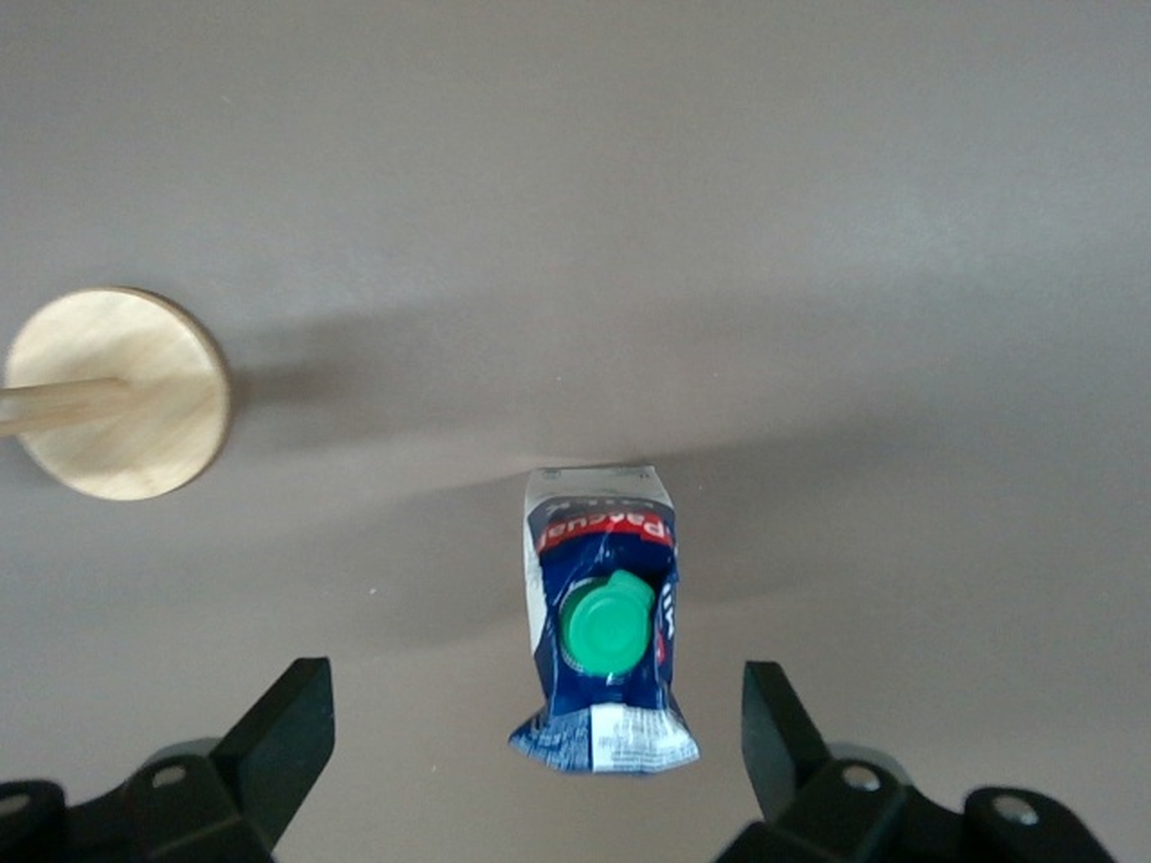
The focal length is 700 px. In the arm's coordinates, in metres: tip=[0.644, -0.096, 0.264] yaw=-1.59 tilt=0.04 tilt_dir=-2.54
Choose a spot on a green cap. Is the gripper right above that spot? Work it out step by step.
Green cap: at (605, 615)
Spot straight below the gripper: (547, 592)
Offset right in the picture ≈ 0.019 m
Offset up in the picture ≈ -0.007 m
Picture right, in the arm's axes = (cos(yaw), sin(yaw)) = (cos(-1.59), sin(-1.59)) = (-0.019, -1.000)
Picture up, in the arm's axes = (-sin(yaw), cos(yaw)) = (1.000, -0.019)
Move = offset right × picture right + offset up × picture up = 0.019 × (-0.019, -1.000) + (-0.007) × (1.000, -0.019) = (-0.007, -0.019) m
Target = tip + move = (0.644, -0.096) + (-0.007, -0.019) = (0.637, -0.115) m
Distance to move = √((-0.007)² + (-0.019)²) = 0.02025 m
Lined up (within 0.02 m)? 0.02025 ≥ 0.02, so no
